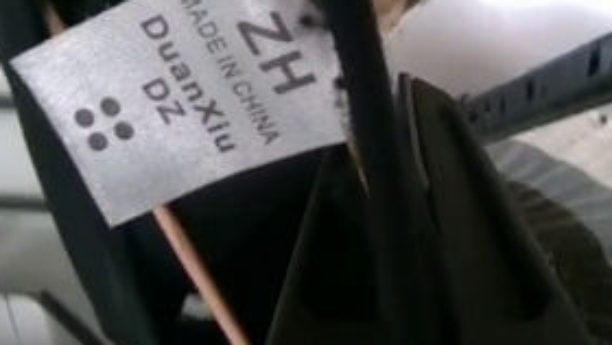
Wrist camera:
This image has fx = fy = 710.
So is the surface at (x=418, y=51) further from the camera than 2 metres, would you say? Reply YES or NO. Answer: NO
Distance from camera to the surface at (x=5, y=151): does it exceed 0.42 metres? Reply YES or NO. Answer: YES
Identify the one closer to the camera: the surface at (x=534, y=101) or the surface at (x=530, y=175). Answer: Should be the surface at (x=534, y=101).
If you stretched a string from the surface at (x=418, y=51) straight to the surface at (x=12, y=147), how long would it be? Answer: roughly 0.655 metres
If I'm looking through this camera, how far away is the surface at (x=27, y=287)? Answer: It's roughly 1.037 metres from the lens.
